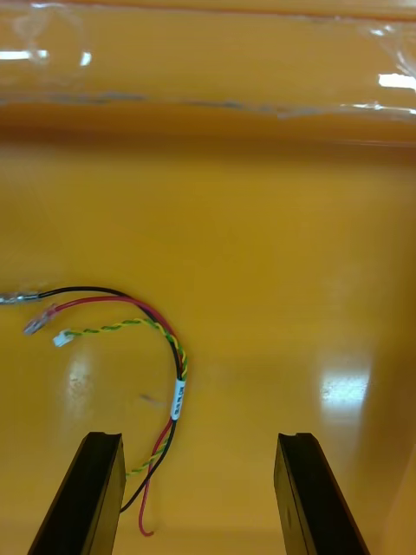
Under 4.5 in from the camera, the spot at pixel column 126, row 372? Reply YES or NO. NO.
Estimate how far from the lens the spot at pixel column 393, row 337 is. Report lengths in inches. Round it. 6 in.
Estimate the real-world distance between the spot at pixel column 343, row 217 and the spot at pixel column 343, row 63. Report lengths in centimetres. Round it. 8 cm.
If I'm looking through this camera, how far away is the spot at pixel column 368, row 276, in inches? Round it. 6 in.
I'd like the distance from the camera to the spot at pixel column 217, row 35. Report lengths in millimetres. 63 mm.
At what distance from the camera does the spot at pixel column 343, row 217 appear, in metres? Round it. 0.14 m.
